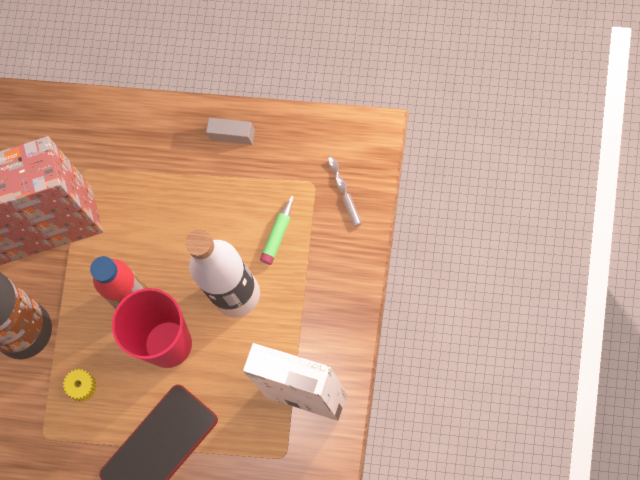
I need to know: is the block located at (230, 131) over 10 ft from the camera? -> No
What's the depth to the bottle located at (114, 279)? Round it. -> 7 ft
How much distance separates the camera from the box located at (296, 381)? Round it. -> 6 ft
